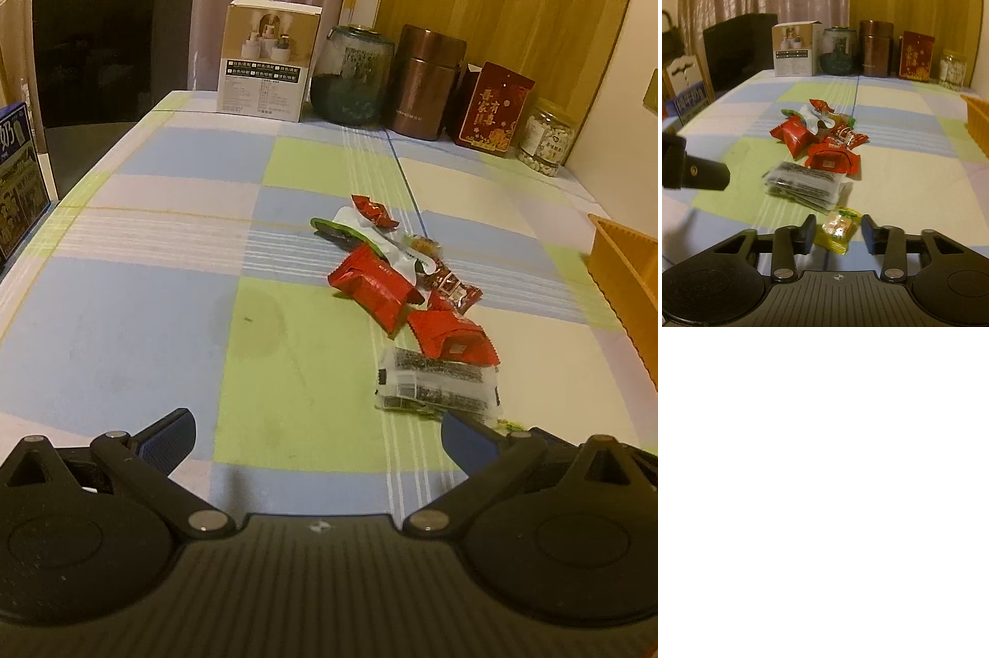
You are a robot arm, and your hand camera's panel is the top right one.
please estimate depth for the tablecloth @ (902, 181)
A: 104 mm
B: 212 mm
B: 212 mm
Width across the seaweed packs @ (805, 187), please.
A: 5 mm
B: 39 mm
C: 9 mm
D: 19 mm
B: 39 mm
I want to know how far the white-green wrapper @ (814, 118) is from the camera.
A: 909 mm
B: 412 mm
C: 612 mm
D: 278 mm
D: 278 mm
